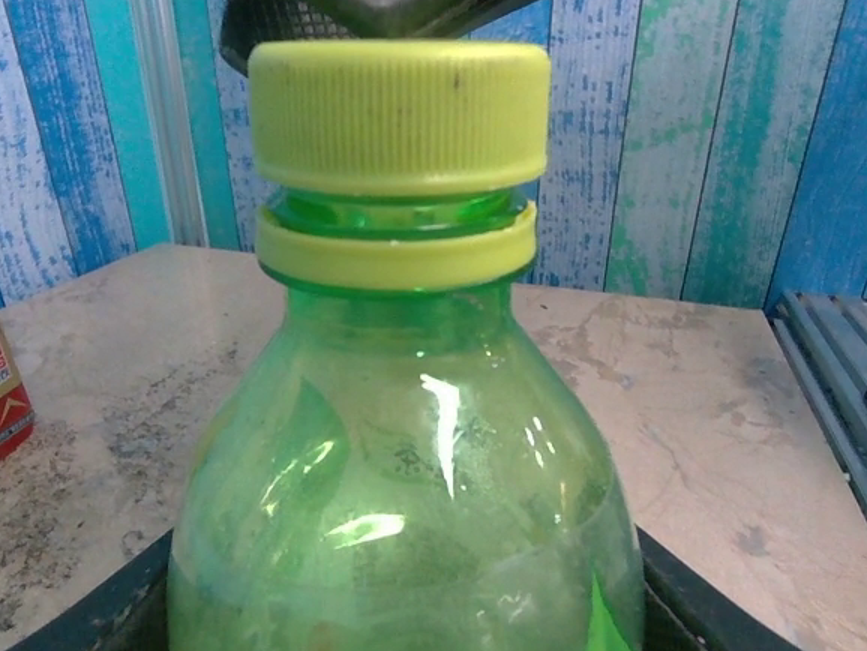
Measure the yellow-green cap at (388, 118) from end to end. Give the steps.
Real size ≈ 3.3 cm
Endpoints: (251, 118), (546, 118)
Size in pixels = 546 − 251 = 295 px
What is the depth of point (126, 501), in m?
0.323
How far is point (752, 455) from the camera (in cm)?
35.3
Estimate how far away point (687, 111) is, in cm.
55.9
